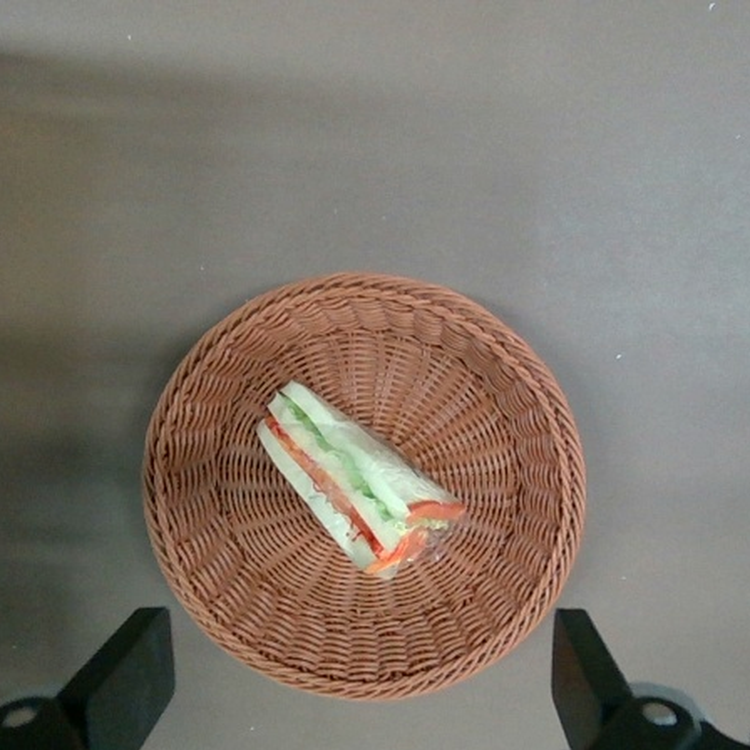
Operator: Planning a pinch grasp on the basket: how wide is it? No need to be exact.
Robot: approximately 29 cm
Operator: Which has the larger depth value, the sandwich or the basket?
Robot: the basket
